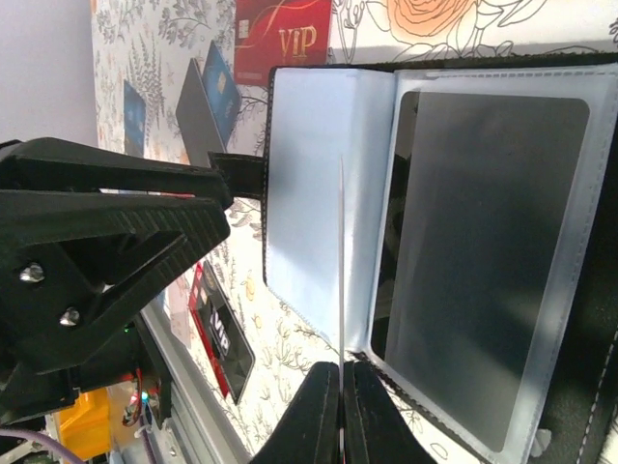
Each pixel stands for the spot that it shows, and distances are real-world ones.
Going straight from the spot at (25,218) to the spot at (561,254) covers 14.6 cm.
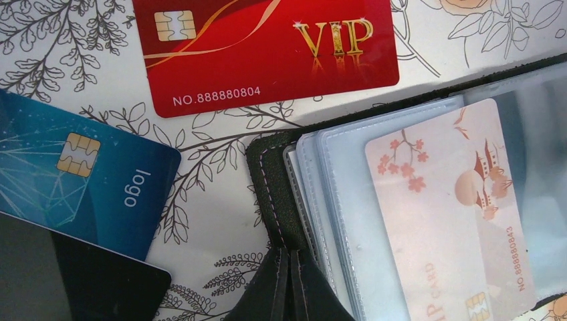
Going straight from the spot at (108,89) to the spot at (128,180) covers 2.7 cm.
